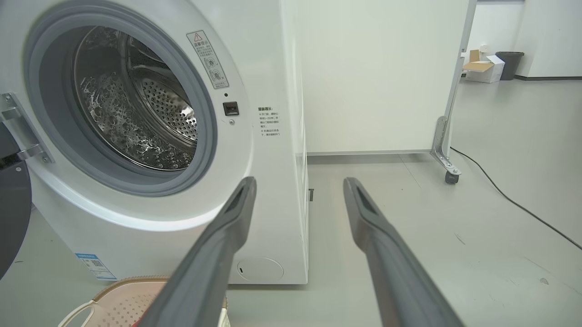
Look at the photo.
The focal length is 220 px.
What depth does the camera see the spot at (183, 184) at? Round it. Tell me briefly. Answer: Somewhere near 17 inches.
Is the spot at (363, 115) less than 20 inches away from where the picture was taken? True or false? Answer: False.
Please report the distance between the lens and the spot at (536, 86). Round it. Tell me briefly. Answer: Estimated at 84 inches.
Looking at this photo, would you say the spot at (59, 175) is nearer to the camera than the spot at (434, 44)? True or false? Answer: True.
